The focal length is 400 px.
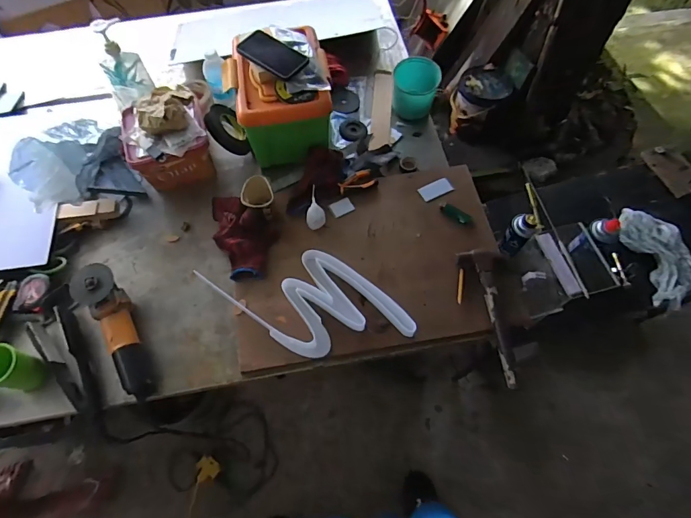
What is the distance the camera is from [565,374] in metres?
1.471

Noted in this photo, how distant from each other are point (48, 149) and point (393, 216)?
0.723m

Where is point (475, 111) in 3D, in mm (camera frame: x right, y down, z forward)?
(531, -605, 1648)

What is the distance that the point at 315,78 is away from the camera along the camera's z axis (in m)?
0.879

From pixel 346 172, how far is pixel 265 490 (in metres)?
1.079

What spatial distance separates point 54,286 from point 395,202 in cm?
78.6

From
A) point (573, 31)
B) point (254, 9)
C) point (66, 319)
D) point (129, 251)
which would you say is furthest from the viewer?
point (573, 31)

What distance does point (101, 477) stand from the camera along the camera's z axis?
4.256 ft

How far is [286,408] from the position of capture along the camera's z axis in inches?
60.50

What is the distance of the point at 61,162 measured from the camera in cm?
77.0

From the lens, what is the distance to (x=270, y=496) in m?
1.305

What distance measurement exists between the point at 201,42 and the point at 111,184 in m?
0.520

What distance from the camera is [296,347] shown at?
79.9cm

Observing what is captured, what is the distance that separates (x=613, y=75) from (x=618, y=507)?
204.1 cm

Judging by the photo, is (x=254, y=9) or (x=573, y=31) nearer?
(x=254, y=9)

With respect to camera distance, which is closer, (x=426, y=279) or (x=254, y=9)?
(x=426, y=279)

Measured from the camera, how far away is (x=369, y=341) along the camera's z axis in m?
0.810

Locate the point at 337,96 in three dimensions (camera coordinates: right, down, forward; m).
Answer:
(-0.024, -0.467, 1.145)

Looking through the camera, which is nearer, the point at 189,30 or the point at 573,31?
the point at 189,30

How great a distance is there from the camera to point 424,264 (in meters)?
0.886

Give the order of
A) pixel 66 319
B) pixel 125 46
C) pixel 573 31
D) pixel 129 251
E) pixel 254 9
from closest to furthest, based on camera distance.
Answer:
pixel 66 319
pixel 129 251
pixel 125 46
pixel 254 9
pixel 573 31

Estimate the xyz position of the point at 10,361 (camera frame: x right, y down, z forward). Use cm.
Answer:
(-62.7, 19.2, 72.4)

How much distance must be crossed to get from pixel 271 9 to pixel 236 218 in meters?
0.804
